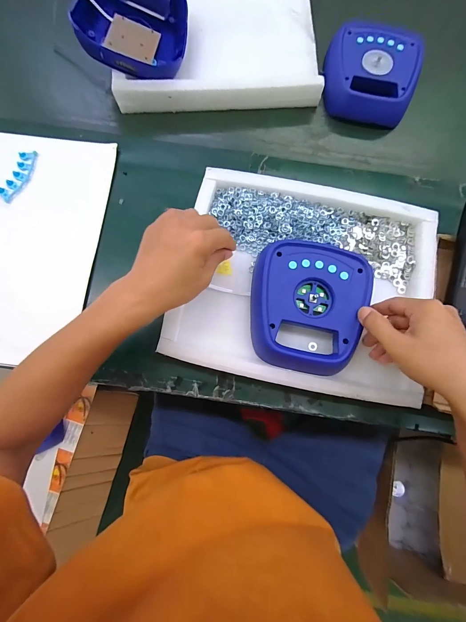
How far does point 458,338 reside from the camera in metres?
0.294

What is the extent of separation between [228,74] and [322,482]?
2.513ft

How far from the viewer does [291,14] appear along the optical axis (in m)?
0.525

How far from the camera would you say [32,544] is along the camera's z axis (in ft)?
0.863

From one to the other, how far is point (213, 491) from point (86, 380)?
22.8 cm

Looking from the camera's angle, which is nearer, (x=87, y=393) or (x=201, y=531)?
(x=201, y=531)

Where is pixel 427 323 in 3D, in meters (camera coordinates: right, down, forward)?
(0.208, 0.014, 0.304)

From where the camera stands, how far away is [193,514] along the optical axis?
1.148ft

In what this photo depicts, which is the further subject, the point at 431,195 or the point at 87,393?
the point at 87,393

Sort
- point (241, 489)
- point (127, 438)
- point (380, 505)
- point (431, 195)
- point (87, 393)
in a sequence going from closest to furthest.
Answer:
point (241, 489), point (431, 195), point (380, 505), point (87, 393), point (127, 438)

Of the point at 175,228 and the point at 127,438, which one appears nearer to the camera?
the point at 175,228

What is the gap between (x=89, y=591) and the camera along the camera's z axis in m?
0.232

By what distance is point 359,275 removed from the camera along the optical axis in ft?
1.262

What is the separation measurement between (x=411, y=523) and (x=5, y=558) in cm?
107.4

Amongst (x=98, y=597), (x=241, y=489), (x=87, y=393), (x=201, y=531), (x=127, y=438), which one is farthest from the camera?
(x=127, y=438)

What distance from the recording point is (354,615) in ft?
0.968

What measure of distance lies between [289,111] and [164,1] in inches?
10.75

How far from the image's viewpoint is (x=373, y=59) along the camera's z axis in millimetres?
488

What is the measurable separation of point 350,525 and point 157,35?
0.908 meters

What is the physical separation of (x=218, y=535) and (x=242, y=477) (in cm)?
10.6

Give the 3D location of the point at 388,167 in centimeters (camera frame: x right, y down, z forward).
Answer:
(26.8, -24.6, 48.8)

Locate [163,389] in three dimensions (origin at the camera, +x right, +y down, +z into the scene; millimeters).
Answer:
(-99, 112, 408)

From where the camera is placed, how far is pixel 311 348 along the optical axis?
405 mm
